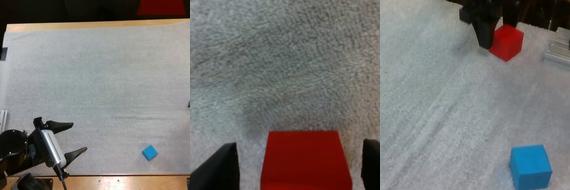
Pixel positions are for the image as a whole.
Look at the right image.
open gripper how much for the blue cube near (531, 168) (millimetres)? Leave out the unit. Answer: 47
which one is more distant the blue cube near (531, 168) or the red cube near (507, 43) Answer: red cube
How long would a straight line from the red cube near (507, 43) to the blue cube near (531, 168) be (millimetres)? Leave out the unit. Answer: 201
